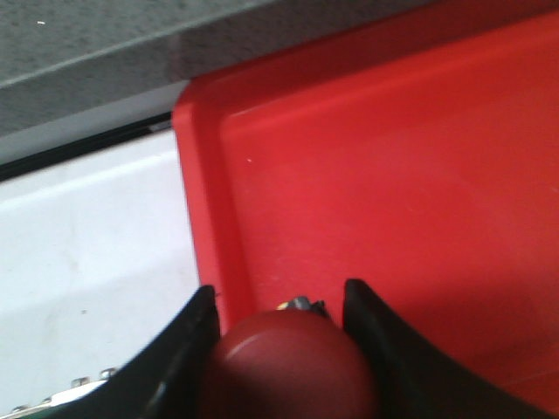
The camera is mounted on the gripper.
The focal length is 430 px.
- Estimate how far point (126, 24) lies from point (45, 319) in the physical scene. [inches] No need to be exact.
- 8 in
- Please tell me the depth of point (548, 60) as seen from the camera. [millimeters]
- 287 mm
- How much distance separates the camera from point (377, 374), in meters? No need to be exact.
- 0.09 m
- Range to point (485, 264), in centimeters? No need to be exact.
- 25 cm
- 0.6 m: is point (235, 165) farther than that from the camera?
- nope
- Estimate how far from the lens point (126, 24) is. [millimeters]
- 241 mm
